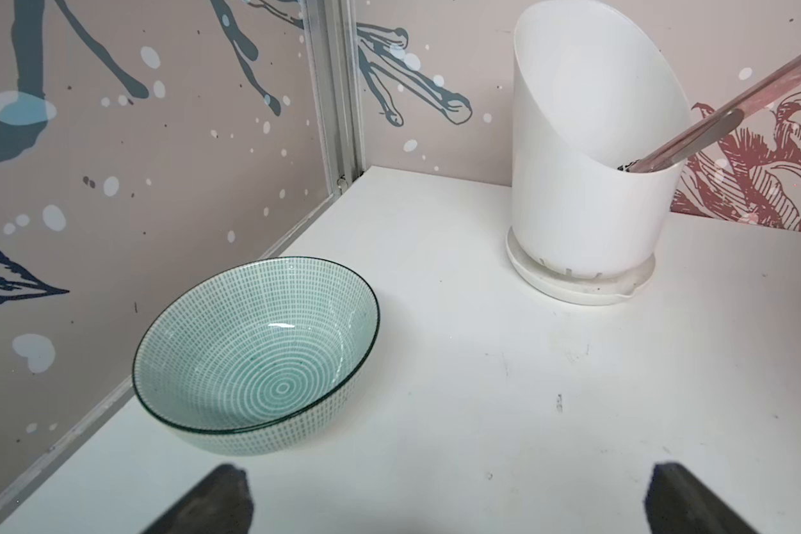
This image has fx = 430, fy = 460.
1. Which border of the image, right or left, is nearer to the green bowl at (251, 355)?
Left.
2. If the white cup at (601, 105) were moved to the opposite side of the gripper, would it then be to the left of the gripper from the camera's view?
Yes.
